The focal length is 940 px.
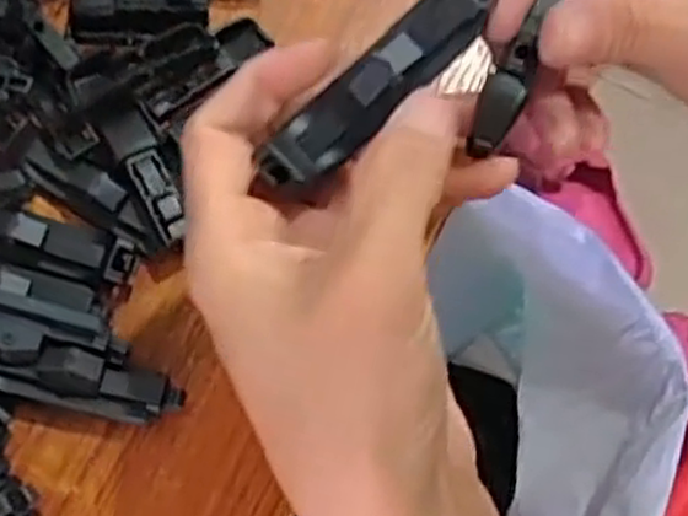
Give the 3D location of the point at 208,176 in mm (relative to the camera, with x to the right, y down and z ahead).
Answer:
(-35, -21, 234)

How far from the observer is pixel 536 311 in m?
0.670

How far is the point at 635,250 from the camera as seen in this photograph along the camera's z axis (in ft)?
2.933

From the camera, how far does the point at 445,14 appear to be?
0.793 feet

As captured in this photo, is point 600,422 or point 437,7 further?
point 600,422

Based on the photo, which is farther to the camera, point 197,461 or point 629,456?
point 629,456

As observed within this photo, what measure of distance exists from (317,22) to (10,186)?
126mm

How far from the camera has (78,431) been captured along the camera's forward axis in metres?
0.297

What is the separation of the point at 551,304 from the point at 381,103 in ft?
1.438

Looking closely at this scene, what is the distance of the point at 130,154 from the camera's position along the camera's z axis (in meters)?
0.305

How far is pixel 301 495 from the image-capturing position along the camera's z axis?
219 mm

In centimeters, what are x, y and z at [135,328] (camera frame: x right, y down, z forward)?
(-7.0, 2.3, 30.9)

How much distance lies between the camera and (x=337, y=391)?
207mm

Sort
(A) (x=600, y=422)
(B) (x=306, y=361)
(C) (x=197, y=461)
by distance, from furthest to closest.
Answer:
(A) (x=600, y=422), (C) (x=197, y=461), (B) (x=306, y=361)

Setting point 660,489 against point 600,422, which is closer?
point 660,489

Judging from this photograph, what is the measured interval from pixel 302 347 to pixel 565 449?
44.1 centimetres

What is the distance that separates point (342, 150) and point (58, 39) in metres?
0.131

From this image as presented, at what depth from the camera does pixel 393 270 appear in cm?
20.7

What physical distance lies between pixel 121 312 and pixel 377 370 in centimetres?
13.0

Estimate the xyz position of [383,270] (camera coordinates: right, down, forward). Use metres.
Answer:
(0.008, 0.002, 0.207)

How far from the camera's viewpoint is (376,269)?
0.678ft

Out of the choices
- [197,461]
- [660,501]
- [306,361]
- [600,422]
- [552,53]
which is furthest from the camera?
[600,422]

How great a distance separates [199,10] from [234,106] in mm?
101
